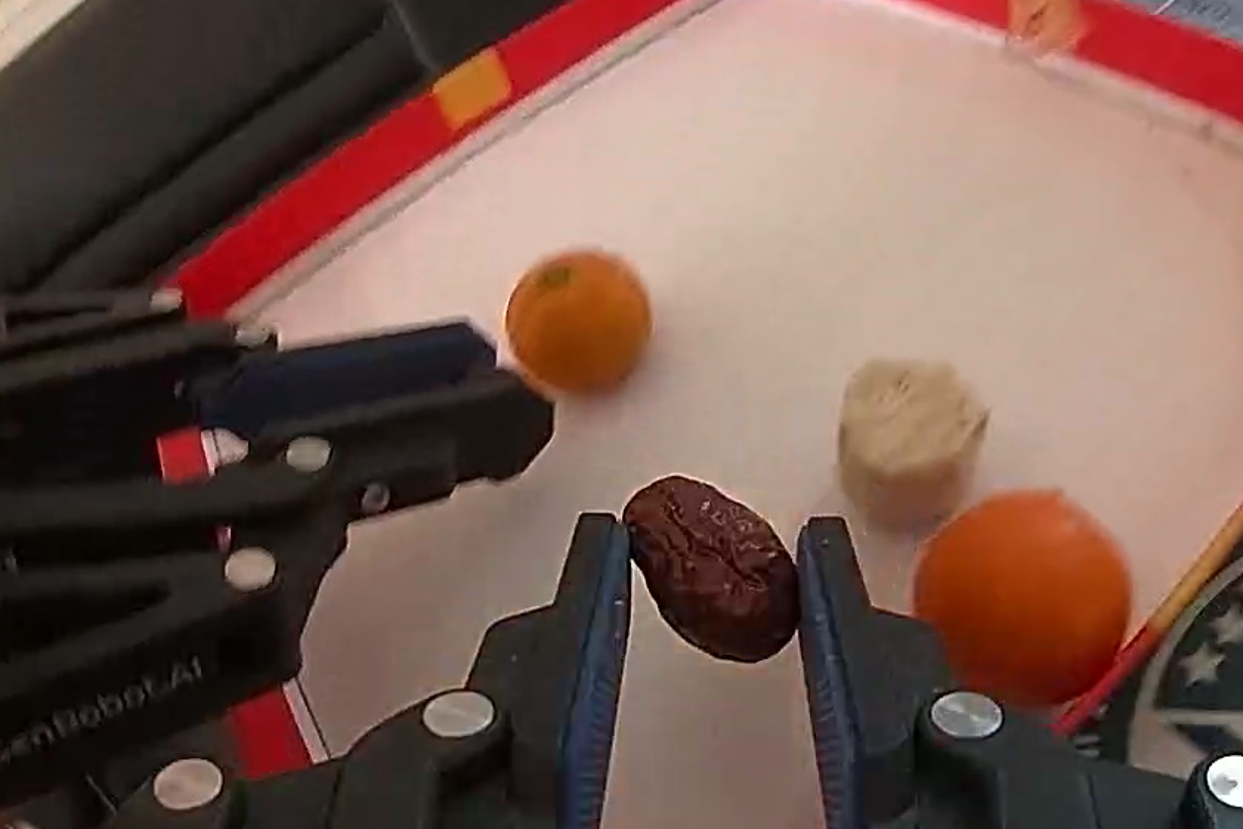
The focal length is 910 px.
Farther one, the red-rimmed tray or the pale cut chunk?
the red-rimmed tray
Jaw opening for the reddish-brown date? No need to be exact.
~2 centimetres
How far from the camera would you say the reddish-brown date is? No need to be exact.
~11 centimetres
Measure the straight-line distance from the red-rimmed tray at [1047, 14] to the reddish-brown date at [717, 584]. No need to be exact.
~19 centimetres
